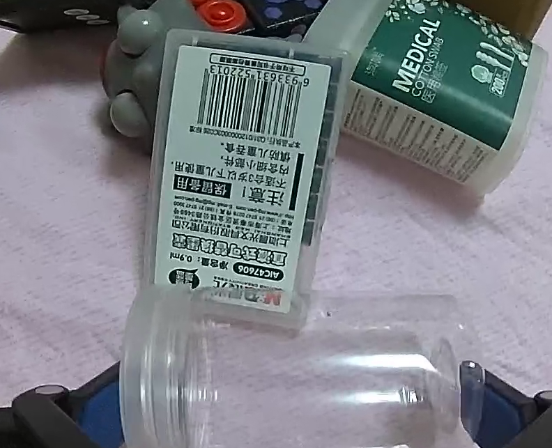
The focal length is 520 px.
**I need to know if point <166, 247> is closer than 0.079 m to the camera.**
no

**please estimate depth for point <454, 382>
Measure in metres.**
0.130 m

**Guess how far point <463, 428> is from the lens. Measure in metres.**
0.127 m

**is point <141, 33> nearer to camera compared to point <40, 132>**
yes

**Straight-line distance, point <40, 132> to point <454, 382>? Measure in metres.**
0.181 m

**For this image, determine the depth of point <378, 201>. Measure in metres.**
0.185 m

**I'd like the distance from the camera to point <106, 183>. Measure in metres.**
0.188 m

